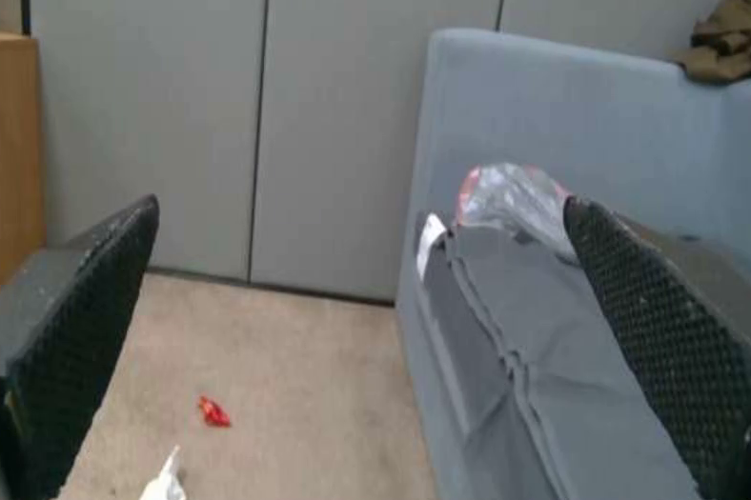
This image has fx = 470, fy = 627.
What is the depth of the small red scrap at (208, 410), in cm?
82.6
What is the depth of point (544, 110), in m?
1.043
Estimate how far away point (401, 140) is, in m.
1.238
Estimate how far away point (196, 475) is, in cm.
75.0
